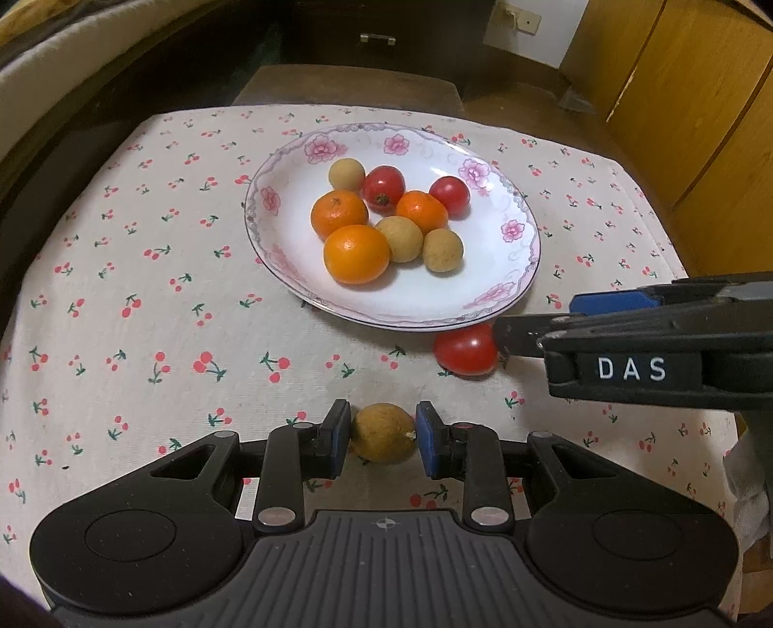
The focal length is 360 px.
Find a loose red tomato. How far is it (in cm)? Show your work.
Pixel: (464, 349)
Edge pixels: (436, 360), (495, 347)
Span in pixels = sqrt((495 - 436)^2 + (360 - 347)^2) = 60 px
Physical span: about 3.3 cm
Depth = focal length * physical span / span in pixels = 360 * 3.3 / 60 = 19.8 cm
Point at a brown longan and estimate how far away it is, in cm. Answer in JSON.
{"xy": [382, 431], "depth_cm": 14.3}
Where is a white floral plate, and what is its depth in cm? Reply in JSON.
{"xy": [512, 285], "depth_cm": 19.5}
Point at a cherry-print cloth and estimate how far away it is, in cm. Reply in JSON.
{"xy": [145, 300], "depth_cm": 18.5}
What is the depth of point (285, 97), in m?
0.35
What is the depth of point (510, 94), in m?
1.04
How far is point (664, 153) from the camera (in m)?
0.64
